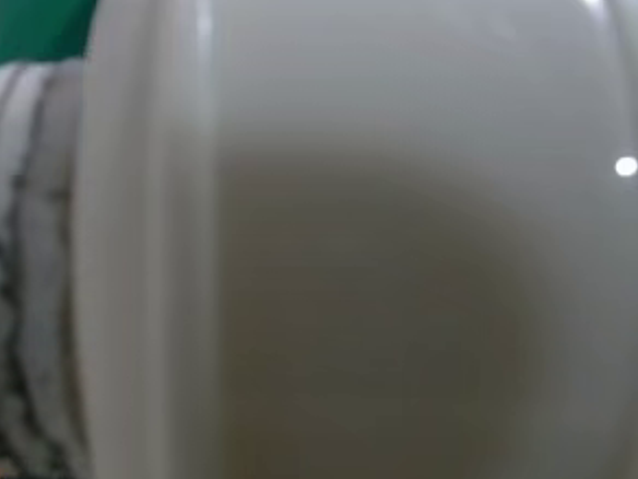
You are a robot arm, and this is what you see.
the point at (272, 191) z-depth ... 61 millimetres.
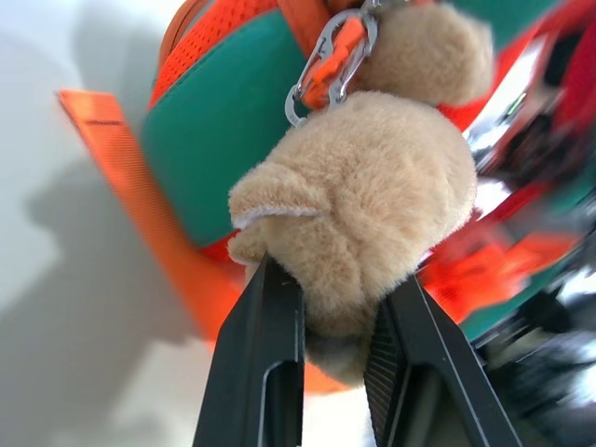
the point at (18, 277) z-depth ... 117 millimetres.
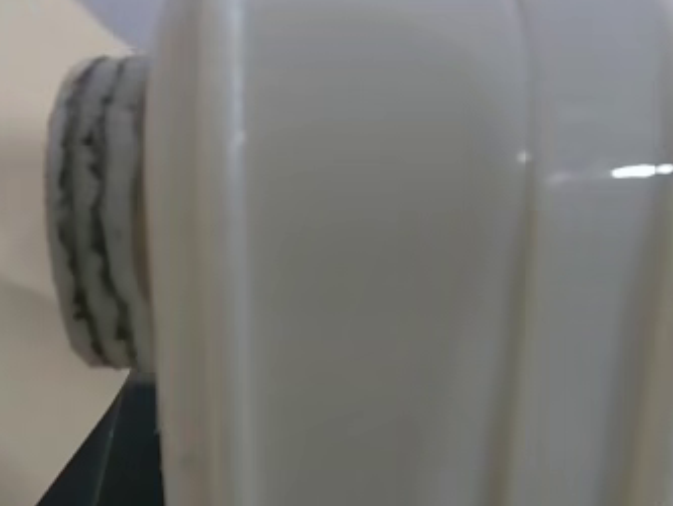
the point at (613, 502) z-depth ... 64 millimetres.
